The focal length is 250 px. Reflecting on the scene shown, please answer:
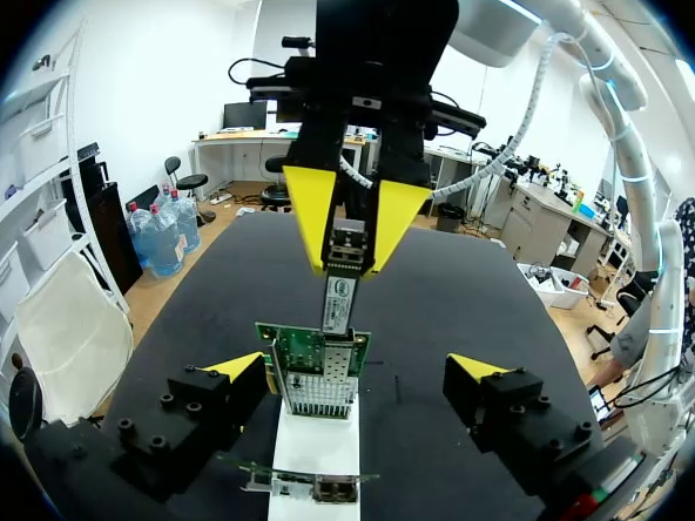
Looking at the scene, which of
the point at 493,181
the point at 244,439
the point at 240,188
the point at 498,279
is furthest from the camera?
the point at 240,188

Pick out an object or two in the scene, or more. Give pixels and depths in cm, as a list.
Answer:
- green network card (315, 353): 14.3 cm
- optical module (339, 286): 11.1 cm

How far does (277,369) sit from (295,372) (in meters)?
0.013

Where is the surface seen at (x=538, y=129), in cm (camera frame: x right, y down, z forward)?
(229.7, -162.2, 201.1)

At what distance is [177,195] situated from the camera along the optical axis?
147.5cm

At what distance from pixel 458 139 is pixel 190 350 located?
2941 millimetres

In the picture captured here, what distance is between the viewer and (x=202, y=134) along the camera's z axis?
2064 mm

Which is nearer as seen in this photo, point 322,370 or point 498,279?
point 322,370

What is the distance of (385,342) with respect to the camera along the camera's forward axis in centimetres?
30.4

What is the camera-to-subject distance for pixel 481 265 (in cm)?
48.4

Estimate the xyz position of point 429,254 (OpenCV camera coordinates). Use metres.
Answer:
(0.170, -0.014, 0.496)

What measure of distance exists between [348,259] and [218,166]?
324.2 centimetres

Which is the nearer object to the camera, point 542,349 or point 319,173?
point 319,173

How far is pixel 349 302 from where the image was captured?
0.116 metres

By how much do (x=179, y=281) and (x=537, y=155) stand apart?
3.852 meters

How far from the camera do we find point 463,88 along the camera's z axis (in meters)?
2.066

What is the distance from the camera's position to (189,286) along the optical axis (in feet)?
1.125

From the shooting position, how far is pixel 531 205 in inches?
56.51
